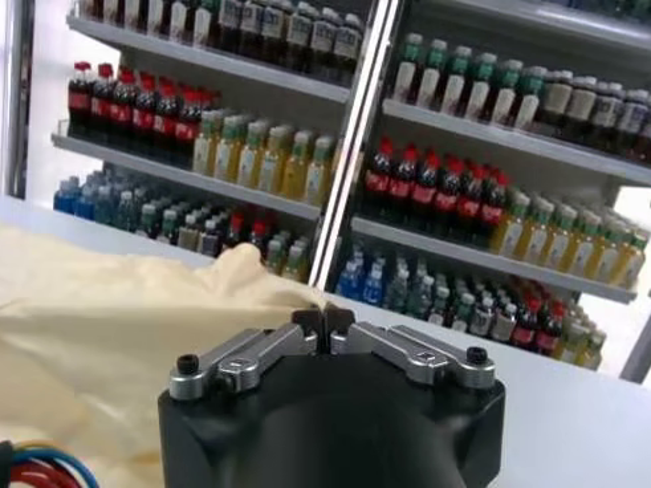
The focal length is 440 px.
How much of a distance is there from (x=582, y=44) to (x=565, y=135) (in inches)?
10.39

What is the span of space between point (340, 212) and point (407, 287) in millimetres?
365

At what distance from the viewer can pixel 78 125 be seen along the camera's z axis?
1.41 meters

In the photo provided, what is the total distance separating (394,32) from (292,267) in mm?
736

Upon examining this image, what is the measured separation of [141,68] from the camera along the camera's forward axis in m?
1.64

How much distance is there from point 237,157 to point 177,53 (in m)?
0.35

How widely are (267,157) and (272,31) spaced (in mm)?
365

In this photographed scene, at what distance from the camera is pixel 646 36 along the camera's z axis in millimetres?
1174

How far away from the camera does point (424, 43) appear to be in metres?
1.39

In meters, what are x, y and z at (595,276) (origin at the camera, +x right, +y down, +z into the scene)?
(0.845, 0.102, 1.344)

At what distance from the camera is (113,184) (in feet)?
5.03

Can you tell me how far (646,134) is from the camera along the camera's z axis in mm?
1261

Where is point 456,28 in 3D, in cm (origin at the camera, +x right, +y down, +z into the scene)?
(41.7, -68.4, 138.8)

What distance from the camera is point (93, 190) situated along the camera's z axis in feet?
4.78

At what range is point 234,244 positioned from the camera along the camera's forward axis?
1.40 meters

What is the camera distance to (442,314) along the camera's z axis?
4.548 ft

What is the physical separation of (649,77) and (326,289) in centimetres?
126.1

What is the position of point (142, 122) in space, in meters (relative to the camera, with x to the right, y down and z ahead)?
(-0.565, -0.374, 1.359)
